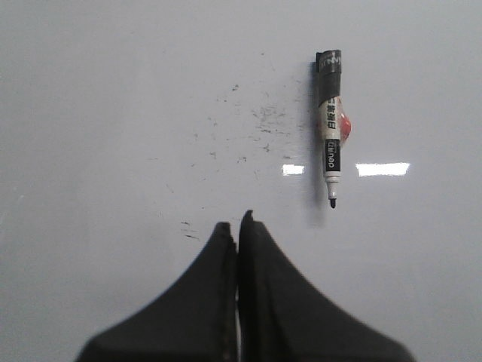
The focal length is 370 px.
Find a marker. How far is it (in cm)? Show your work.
Pixel: (328, 60)
Endpoints: (328, 51), (332, 207)
Span in pixels = √((332 - 328)² + (207 - 51)²) = 156 px
Real span ≈ 13.8 cm
Distance = focal length × real span / span in pixels = 370 × 13.8 / 156 = 32.7 cm
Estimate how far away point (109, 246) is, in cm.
36.2
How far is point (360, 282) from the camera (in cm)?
34.2
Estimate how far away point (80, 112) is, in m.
0.366
